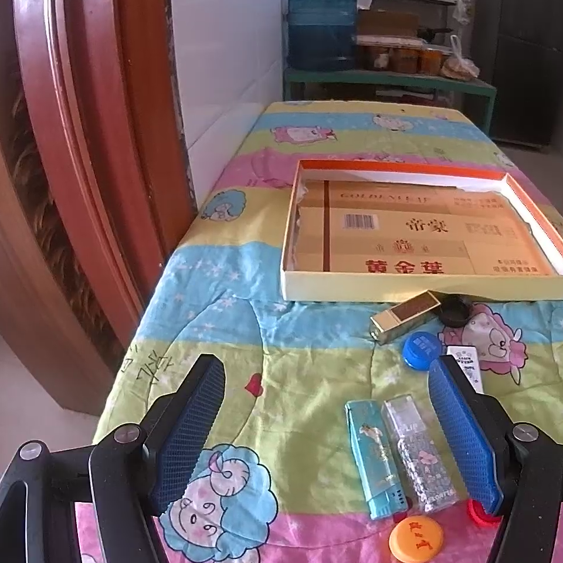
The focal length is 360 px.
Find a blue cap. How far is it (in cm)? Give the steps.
Location: (421, 348)
Opposite edges: (406, 365), (434, 334)
Size in the image = sqrt((434 - 406)**2 + (365 - 334)**2) = 42 px
Physical size ~ 3.2 cm
Distance from the camera = focal length * physical size / size in the image = 360 * 3.2 / 42 = 27.4 cm
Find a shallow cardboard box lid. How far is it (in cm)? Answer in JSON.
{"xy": [429, 285], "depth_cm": 29.6}
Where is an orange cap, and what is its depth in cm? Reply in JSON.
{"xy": [417, 540], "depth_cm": 15.1}
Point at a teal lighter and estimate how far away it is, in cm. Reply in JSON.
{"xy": [375, 460], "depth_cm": 19.4}
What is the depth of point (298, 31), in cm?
111.1
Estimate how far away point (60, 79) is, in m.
0.228
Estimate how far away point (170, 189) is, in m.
0.356
